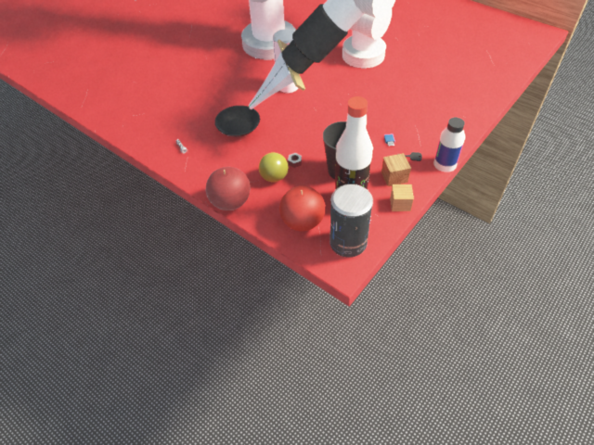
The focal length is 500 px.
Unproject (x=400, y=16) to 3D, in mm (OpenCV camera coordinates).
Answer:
(276, -550, 1339)

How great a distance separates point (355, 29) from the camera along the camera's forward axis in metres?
1.15

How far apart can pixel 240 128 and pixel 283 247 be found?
1.071 feet

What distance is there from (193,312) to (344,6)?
116.9 centimetres

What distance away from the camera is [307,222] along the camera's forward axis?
86.2 cm

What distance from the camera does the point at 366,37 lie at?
3.797ft

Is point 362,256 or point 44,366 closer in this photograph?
point 362,256

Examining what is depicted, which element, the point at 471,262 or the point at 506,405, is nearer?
the point at 506,405

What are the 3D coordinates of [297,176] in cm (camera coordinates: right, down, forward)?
(0.1, -9.1, 99.1)

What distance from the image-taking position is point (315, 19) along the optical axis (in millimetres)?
849

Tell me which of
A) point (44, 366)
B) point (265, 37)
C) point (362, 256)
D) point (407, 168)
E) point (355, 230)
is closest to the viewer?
point (355, 230)

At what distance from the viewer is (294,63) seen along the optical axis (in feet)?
2.93

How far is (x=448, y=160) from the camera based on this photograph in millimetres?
960

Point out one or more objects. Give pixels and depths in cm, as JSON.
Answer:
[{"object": "bottle", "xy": [450, 145], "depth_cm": 93.0}, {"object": "bowl", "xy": [238, 120], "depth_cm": 109.4}]

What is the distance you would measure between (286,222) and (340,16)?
35.6 cm

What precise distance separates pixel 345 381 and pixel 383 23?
3.329 feet

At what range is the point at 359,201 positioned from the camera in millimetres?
786

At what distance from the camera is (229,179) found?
2.925 feet
